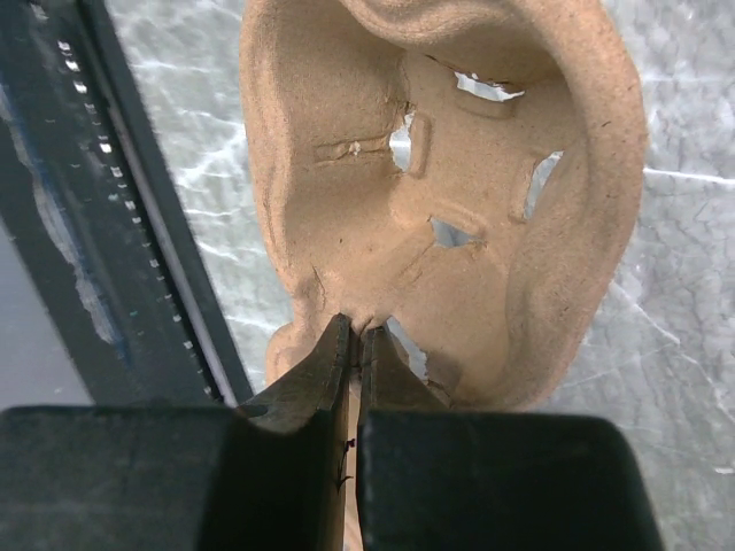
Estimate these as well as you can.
Checking: how far is the surface at x=552, y=41 from my camera right now? [centimetres]

6.7

Order the surface at x=609, y=235 and the surface at x=200, y=36 by distance to the camera: which is closest?

surface at x=609, y=235

Let me know the depth of the surface at x=606, y=341. [centimetres]

24.5

which is deeper the surface at x=52, y=156 or the surface at x=457, y=280

surface at x=52, y=156

